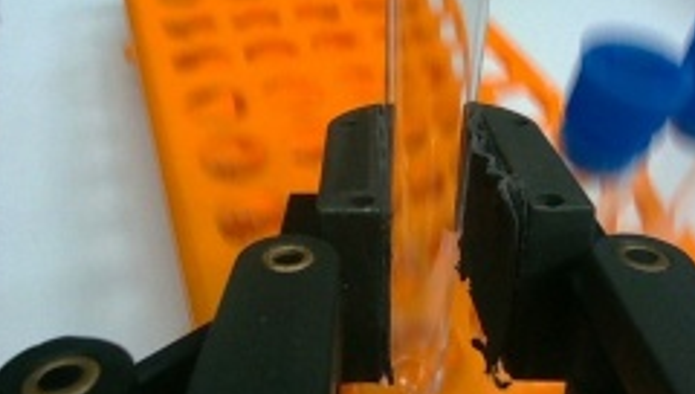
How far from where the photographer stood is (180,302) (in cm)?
19.4

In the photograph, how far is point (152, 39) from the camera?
0.203m

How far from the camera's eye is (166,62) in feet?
0.640

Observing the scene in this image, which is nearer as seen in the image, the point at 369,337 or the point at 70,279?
the point at 369,337

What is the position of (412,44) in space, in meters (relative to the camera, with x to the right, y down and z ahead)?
(0.008, -0.018, 0.074)

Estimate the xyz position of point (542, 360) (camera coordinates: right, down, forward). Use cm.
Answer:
(2.6, 2.1, 8.4)

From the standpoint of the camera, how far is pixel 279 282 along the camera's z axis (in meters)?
0.070

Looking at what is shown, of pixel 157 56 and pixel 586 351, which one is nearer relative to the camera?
pixel 586 351

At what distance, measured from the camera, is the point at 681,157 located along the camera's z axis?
0.369ft

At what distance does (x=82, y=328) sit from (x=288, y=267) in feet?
0.446

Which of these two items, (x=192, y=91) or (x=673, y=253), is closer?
(x=673, y=253)

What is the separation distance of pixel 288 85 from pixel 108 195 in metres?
0.078

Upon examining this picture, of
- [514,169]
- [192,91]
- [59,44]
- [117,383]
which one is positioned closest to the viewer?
[117,383]

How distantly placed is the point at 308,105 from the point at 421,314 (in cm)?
10.4

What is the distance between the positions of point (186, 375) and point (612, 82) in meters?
0.069

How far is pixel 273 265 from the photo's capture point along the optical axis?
2.89 inches

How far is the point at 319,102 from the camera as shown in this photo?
0.188 m

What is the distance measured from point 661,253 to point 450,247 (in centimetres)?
2.7

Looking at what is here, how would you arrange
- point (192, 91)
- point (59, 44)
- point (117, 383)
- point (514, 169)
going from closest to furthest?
point (117, 383) → point (514, 169) → point (192, 91) → point (59, 44)

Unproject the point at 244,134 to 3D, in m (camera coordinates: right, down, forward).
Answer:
(-0.028, -0.017, 0.174)

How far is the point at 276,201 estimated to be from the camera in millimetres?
159

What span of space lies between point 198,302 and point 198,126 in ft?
0.190

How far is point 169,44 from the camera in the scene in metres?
0.202
